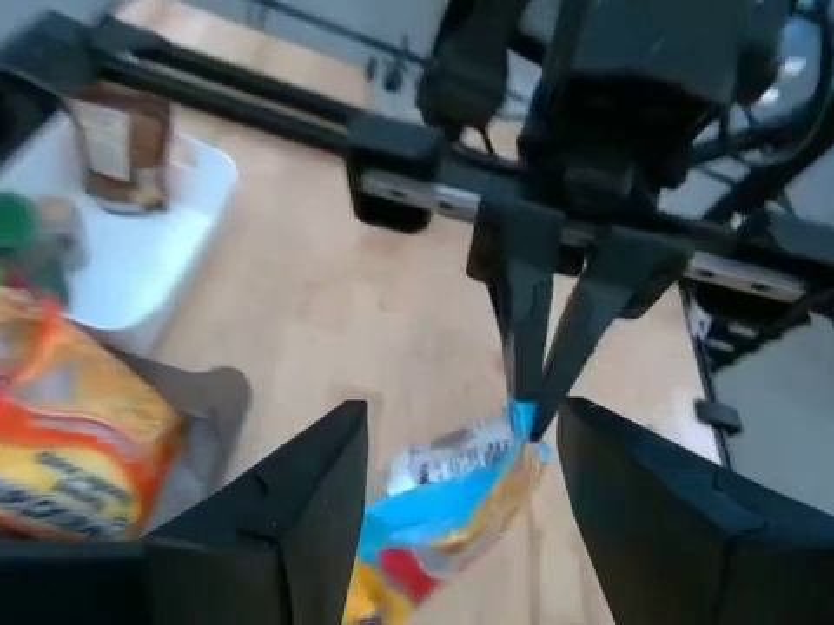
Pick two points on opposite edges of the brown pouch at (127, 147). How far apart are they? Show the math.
Actual size ≈ 7.1 cm
Opposite edges: (79, 147), (167, 147)
Size in pixels = 167 − 79 = 88 px
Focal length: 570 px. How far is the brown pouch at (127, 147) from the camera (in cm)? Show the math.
Distance = focal length × actual size ÷ size in pixels = 570 × 7.1 ÷ 88 = 46.0 cm
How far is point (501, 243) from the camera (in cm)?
20.0
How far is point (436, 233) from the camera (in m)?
0.634
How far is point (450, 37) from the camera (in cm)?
56.2
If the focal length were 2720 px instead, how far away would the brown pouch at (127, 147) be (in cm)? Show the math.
Distance = focal length × actual size ÷ size in pixels = 2720 × 7.1 ÷ 88 = 219.5 cm
